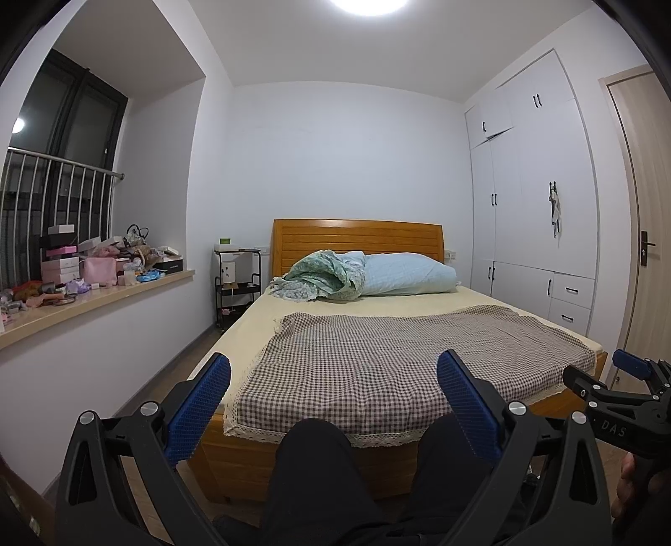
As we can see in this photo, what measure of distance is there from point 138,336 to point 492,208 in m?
3.028

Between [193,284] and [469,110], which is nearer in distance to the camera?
[193,284]

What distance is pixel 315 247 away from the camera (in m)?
2.373

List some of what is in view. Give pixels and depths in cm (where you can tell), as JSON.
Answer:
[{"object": "checked blanket", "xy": [402, 357], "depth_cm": 80.1}, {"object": "window ledge", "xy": [96, 294]}]

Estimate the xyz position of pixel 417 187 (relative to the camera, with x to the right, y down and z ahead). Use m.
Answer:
(0.869, -0.973, 2.447)

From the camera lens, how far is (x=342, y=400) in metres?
0.562

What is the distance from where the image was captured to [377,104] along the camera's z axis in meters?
2.279

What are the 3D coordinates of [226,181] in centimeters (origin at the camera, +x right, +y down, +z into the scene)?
(-104.1, -99.0, 224.8)

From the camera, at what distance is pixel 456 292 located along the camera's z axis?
1.905 meters

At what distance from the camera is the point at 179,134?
152.1 cm

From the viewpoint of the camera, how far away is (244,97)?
84.31 inches

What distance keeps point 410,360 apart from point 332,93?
2.694 metres

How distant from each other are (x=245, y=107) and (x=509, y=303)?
3.232 m

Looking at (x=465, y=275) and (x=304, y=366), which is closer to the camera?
(x=304, y=366)

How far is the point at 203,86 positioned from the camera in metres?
1.472

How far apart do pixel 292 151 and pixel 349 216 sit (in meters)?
0.868

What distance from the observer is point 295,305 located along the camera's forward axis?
1477 mm

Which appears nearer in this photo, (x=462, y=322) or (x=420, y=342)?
(x=420, y=342)
